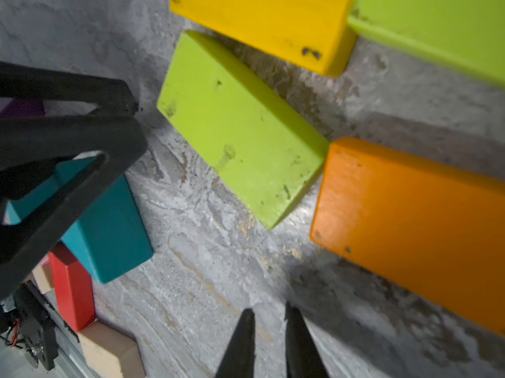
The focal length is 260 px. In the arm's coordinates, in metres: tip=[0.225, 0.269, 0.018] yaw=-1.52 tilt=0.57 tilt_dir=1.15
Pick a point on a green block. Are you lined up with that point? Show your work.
Green block: pixel (238, 127)
Spot straight below the gripper: (288, 305)
Offset right in the picture ≈ -0.010 m
Offset up in the picture ≈ 0.066 m
Picture right, in the arm's axes = (cos(yaw), sin(yaw)) = (cos(-1.52), sin(-1.52)) = (0.051, -0.999)
Picture up, in the arm's axes = (-sin(yaw), cos(yaw)) = (0.999, 0.051)
Move = offset right × picture right + offset up × picture up = -0.010 × (0.051, -0.999) + 0.066 × (0.999, 0.051) = (0.065, 0.013) m
Target = tip + move = (0.225, 0.269) + (0.065, 0.013) = (0.290, 0.282) m
Length of the move = √(0.065² + 0.013²) = 0.066 m
Lined up (within 0.02 m)? 0.066 ≥ 0.02, so no
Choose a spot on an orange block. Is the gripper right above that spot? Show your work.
Orange block: pixel (478, 245)
Spot straight below the gripper: (288, 305)
Offset right in the picture ≈ 0.052 m
Offset up in the picture ≈ 0.043 m
Picture right, in the arm's axes = (cos(yaw), sin(yaw)) = (cos(-1.52), sin(-1.52)) = (0.051, -0.999)
Picture up, in the arm's axes = (-sin(yaw), cos(yaw)) = (0.999, 0.051)
Move = offset right × picture right + offset up × picture up = 0.052 × (0.051, -0.999) + 0.043 × (0.999, 0.051) = (0.046, -0.050) m
Target = tip + move = (0.225, 0.269) + (0.046, -0.050) = (0.271, 0.219) m
Length of the move = √(0.046² + (-0.050)²) = 0.068 m
Lined up (within 0.02 m)? 0.068 ≥ 0.02, so no
